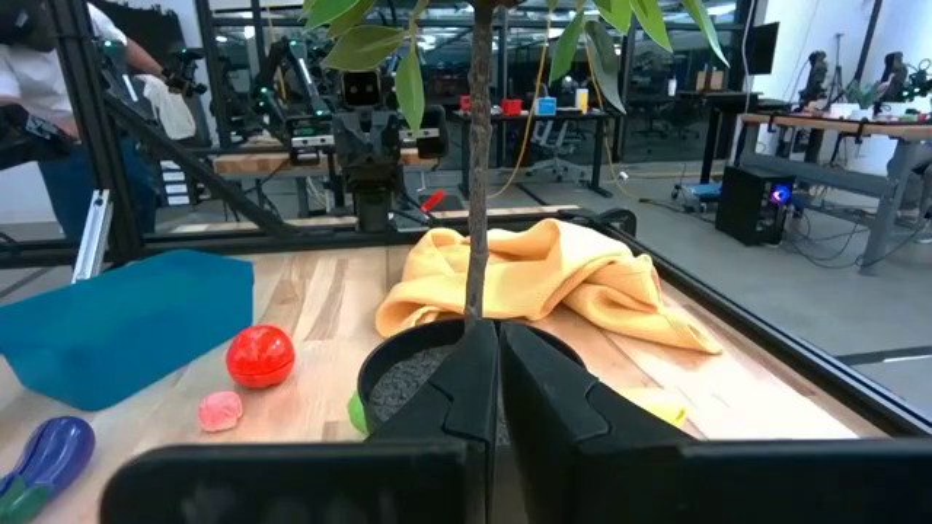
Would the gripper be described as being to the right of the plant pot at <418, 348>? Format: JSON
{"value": true}
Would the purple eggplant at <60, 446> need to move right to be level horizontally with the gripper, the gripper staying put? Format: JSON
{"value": true}
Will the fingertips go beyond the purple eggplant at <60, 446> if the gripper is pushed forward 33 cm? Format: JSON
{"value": true}
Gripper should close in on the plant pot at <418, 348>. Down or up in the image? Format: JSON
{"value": "down"}
